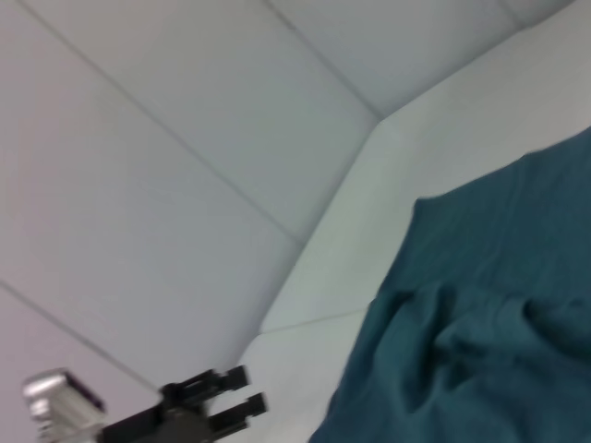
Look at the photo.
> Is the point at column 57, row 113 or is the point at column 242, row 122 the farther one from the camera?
That's the point at column 242, row 122.
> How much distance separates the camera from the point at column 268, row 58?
That's 116.1 cm.
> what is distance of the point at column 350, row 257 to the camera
I'd estimate 87.7 cm.
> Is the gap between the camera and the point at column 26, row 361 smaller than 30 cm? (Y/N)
N.
